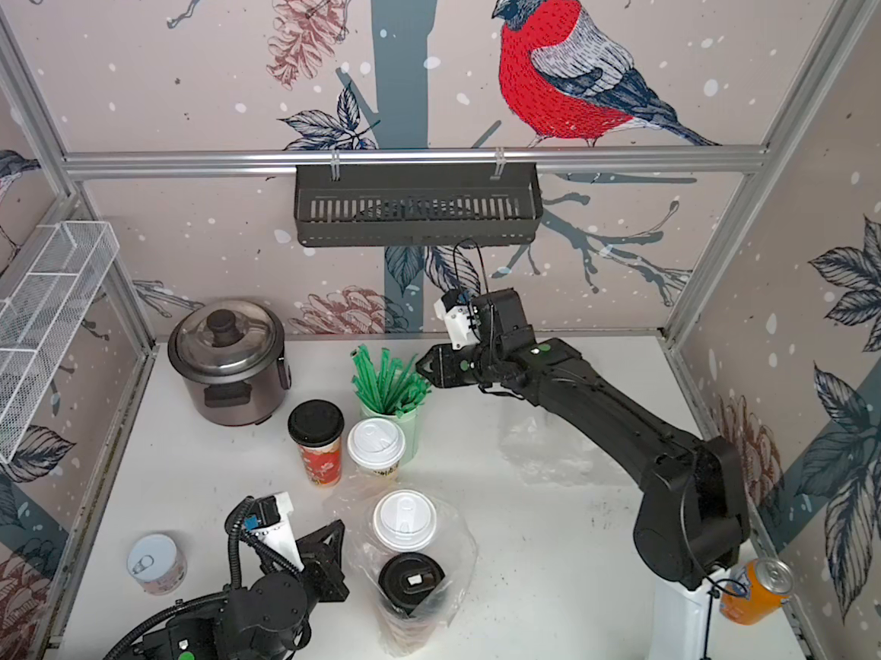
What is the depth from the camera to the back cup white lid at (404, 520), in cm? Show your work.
Real span ≈ 8.3 cm
Opposite edges: (404, 490), (404, 550)
Apparent span = 550 - 490 = 60 px
Focal length ≈ 550 px
Depth = focal length × real span / apparent span = 550 × 8.3 / 60 = 76.1 cm
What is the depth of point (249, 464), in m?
1.044
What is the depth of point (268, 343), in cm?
98.4
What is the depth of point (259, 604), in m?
0.518
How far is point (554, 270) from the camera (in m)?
1.166
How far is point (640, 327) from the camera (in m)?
1.275
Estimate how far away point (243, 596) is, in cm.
52.0
